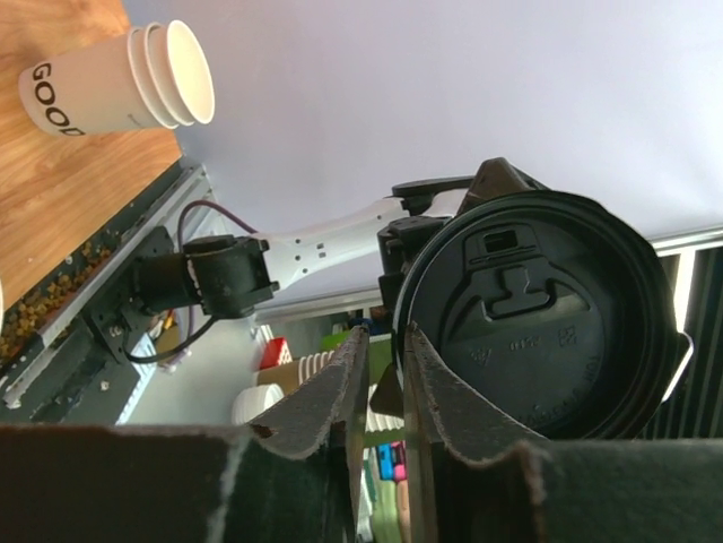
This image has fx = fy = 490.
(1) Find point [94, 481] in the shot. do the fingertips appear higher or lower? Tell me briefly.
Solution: In the shot, the fingertips appear higher than point [94, 481].
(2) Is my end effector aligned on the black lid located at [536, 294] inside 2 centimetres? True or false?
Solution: false
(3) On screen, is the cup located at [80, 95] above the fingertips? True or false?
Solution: True.
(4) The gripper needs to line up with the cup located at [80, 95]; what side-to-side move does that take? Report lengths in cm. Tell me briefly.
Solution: About 26.7 centimetres left.
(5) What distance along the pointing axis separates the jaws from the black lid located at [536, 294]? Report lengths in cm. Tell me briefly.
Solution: 1.8 centimetres or so.
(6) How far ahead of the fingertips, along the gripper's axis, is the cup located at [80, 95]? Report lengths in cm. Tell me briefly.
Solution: Estimated 30.1 centimetres.
